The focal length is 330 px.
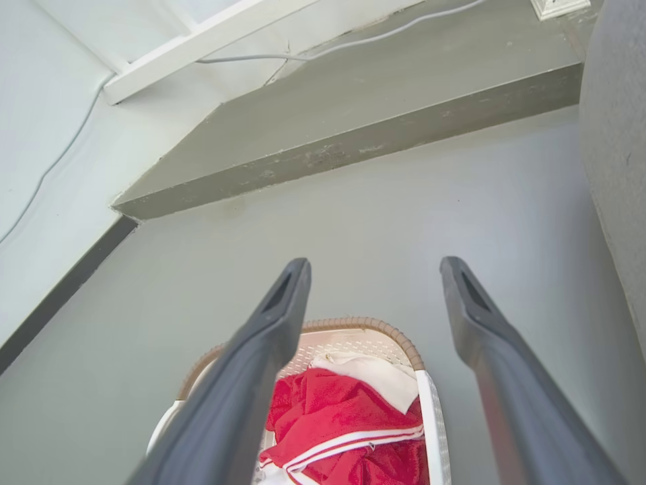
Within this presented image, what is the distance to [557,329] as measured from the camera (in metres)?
0.320

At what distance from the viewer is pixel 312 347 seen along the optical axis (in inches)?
14.46

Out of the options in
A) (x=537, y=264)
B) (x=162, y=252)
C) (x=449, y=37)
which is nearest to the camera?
(x=537, y=264)

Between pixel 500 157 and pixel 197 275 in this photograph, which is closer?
pixel 500 157

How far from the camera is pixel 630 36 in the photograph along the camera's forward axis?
17.1 cm

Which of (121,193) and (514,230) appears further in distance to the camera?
(121,193)

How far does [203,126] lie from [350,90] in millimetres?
405

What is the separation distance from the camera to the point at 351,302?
18.44 inches

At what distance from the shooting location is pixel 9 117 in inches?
25.64

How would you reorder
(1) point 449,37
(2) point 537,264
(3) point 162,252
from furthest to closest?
(3) point 162,252, (1) point 449,37, (2) point 537,264

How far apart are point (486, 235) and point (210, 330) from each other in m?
0.470

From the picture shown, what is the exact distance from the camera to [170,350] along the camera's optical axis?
610 mm

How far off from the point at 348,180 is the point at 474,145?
0.723ft

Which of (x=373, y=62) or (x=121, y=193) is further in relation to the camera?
(x=121, y=193)

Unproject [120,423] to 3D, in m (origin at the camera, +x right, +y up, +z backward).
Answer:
(-0.343, -0.308, -0.586)

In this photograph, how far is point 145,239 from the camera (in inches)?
32.82

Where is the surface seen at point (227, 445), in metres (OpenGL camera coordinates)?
(-0.016, -0.035, -0.058)

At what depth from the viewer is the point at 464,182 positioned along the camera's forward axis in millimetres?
465

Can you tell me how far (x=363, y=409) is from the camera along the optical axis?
0.343m

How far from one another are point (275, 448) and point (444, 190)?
401 mm

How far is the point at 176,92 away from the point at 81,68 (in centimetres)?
17.5

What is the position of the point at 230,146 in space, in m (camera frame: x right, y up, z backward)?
(-0.191, 0.201, -0.710)

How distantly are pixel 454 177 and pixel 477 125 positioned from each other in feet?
0.323
